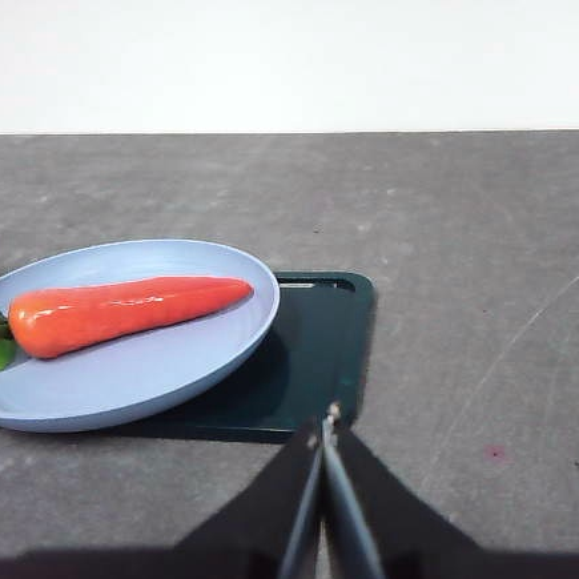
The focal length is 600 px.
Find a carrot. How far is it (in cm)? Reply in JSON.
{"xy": [53, 322], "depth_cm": 33.6}
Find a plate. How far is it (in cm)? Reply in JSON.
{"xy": [121, 380], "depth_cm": 33.6}
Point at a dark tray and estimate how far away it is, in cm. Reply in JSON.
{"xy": [308, 365], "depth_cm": 34.7}
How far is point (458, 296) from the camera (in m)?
0.408
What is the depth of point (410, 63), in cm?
69.4
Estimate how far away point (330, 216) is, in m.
0.535
